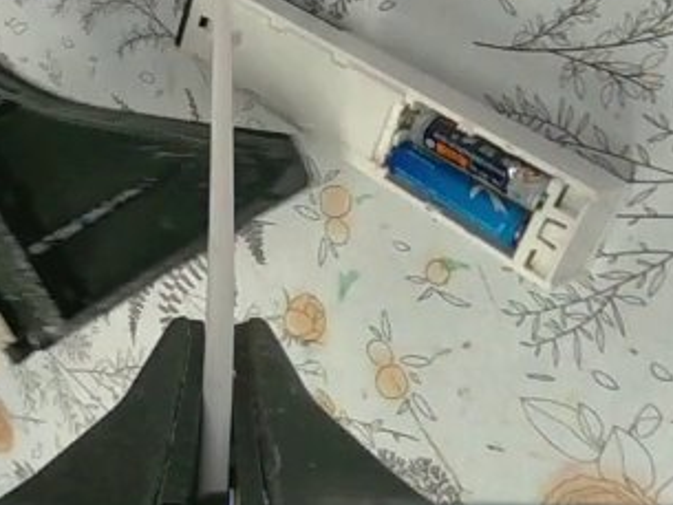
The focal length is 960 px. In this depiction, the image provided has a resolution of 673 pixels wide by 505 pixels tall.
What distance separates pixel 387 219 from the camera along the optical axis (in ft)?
0.999

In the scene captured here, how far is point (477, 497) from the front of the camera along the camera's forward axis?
301 mm

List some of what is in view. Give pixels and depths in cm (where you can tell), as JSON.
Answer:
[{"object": "remote control", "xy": [318, 80], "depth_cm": 28.6}, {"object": "thin white cover panel", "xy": [217, 170]}, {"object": "blue batteries", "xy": [460, 186], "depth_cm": 26.2}]

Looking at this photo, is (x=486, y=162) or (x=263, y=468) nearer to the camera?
(x=263, y=468)

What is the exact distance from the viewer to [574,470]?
280 millimetres

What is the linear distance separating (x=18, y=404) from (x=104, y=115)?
255 millimetres

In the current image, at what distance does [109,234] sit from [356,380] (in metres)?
0.108

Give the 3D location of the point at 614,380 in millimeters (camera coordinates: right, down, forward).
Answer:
(74, 34, 268)

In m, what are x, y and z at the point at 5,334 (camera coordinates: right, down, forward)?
(-0.085, 0.021, 0.236)

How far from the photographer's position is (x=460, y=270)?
0.957 feet

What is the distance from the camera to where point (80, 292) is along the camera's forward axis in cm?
25.0

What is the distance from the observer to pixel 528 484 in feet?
0.950

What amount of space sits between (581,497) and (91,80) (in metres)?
0.243

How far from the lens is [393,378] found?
313mm

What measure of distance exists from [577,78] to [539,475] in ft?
0.374

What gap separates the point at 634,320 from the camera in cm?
26.1

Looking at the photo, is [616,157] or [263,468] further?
[616,157]
